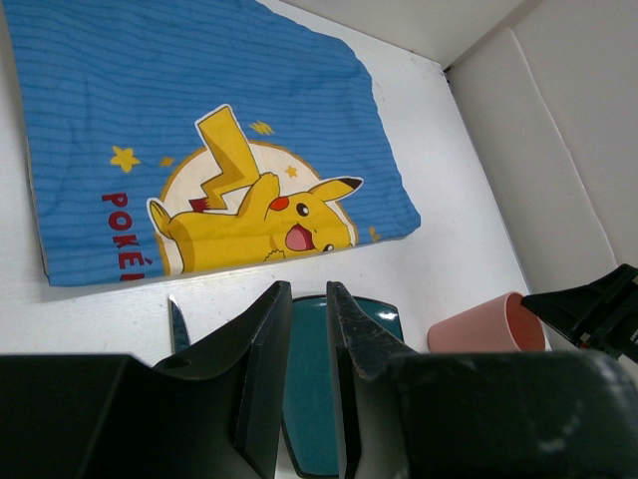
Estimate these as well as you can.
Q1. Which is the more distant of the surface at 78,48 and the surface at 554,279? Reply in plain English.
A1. Of the two, the surface at 78,48 and the surface at 554,279, the farther is the surface at 554,279.

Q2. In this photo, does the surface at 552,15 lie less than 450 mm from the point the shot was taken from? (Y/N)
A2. N

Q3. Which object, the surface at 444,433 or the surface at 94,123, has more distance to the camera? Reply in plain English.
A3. Of the surface at 444,433 and the surface at 94,123, the camera is farther from the surface at 94,123.

